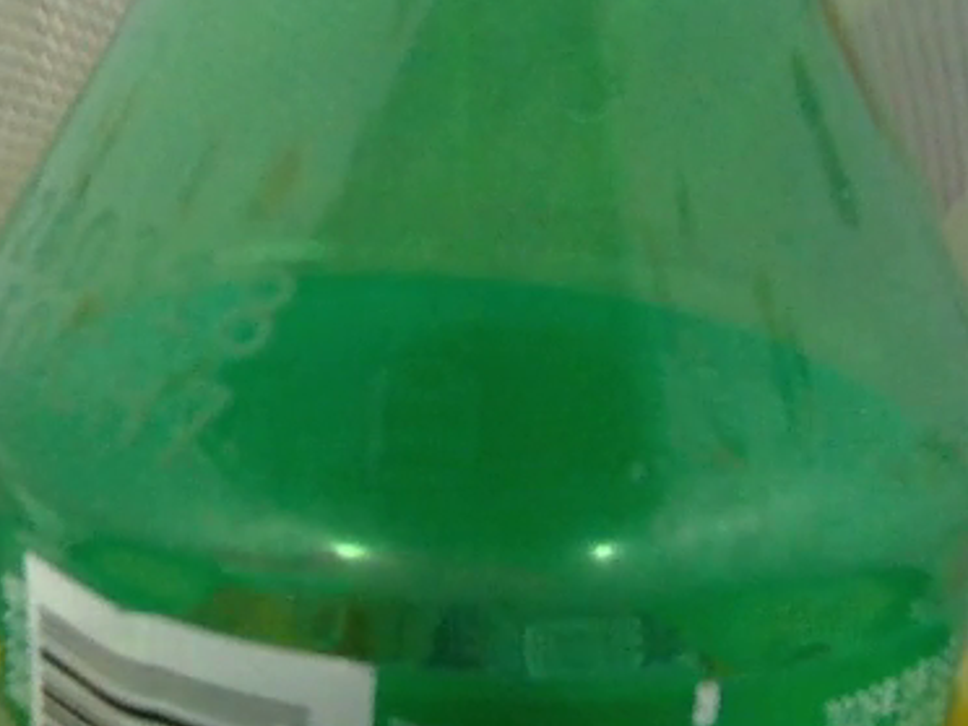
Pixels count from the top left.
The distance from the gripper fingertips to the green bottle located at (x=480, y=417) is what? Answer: About 0.046m
